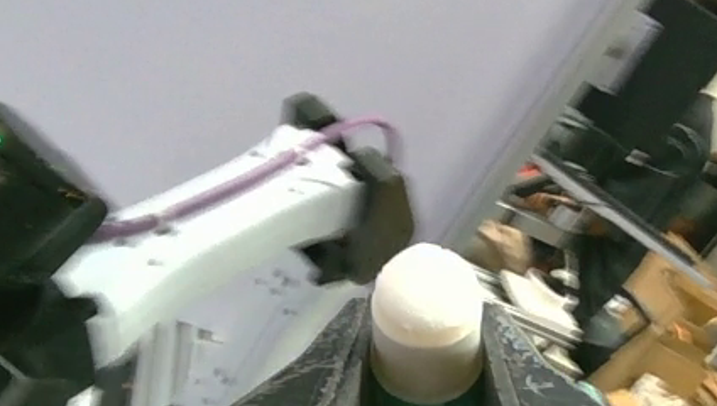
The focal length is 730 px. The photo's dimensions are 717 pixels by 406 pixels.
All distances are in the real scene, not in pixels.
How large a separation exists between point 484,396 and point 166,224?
0.32 metres

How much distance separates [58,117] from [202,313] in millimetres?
302

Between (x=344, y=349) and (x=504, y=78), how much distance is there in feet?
2.65

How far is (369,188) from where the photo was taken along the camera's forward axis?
0.47m

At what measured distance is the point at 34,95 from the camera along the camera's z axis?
81.3cm

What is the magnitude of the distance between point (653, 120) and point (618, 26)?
0.627 feet

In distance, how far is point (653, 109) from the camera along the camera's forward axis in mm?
972

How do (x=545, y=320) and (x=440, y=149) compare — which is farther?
(x=545, y=320)

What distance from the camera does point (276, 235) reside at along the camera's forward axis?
443 mm

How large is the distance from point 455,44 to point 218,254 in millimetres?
522

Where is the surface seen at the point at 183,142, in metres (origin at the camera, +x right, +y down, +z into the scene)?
(-0.197, -0.068, 0.860)

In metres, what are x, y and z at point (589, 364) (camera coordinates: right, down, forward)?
(0.615, 0.429, 1.864)

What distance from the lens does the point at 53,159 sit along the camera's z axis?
0.30 metres

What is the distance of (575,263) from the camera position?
1.75 metres

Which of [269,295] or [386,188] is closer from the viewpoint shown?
[386,188]

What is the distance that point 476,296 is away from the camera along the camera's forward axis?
0.12 m

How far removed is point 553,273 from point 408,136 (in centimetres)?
91.3

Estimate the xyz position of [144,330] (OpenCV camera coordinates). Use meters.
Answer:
(-0.111, 0.067, 0.394)

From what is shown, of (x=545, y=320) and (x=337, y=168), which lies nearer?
(x=337, y=168)

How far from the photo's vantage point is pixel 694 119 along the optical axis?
1020 millimetres

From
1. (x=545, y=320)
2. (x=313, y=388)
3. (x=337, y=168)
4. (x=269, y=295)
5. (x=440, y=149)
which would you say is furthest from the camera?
(x=545, y=320)

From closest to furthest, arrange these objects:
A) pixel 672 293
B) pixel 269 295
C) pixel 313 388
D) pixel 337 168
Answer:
pixel 313 388, pixel 337 168, pixel 269 295, pixel 672 293

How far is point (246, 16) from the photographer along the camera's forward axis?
0.80m
